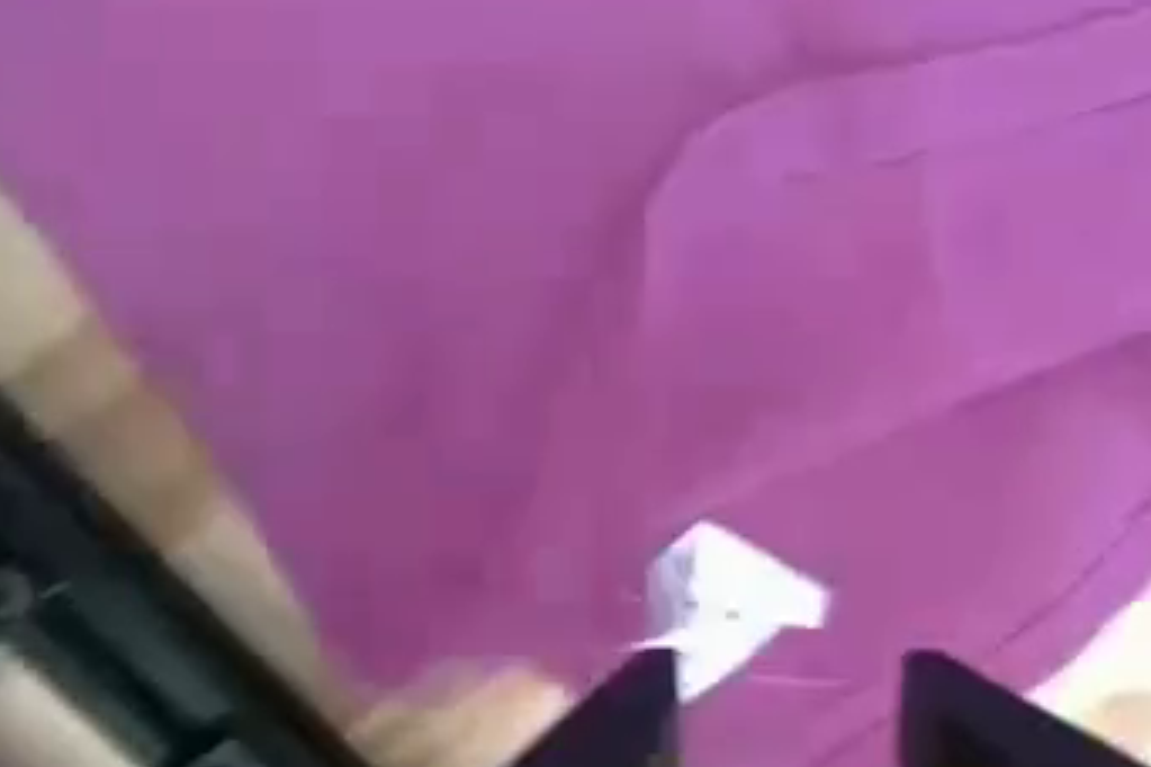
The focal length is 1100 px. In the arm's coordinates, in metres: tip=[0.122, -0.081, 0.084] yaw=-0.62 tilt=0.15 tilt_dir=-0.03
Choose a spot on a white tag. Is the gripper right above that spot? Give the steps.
White tag: pixel (727, 589)
Going straight down, the gripper lands at: (702, 493)
Offset right in the picture ≈ 0.004 m
Offset up in the picture ≈ -0.018 m
Picture right, in the arm's axes = (cos(yaw), sin(yaw)) = (cos(-0.62), sin(-0.62)) = (0.814, -0.581)
Picture up, in the arm's axes = (-sin(yaw), cos(yaw)) = (0.581, 0.814)
Move = offset right * picture right + offset up * picture up = 0.004 * (0.814, -0.581) + (-0.018) * (0.581, 0.814) = (-0.007, -0.017) m
Goal = tip + move = (0.122, -0.081) + (-0.007, -0.017) = (0.115, -0.098) m
Distance to move = sqrt((-0.007)^2 + (-0.017)^2) = 0.018 m
Lined up (within 0.02 m)? 0.018 < 0.02, so yes
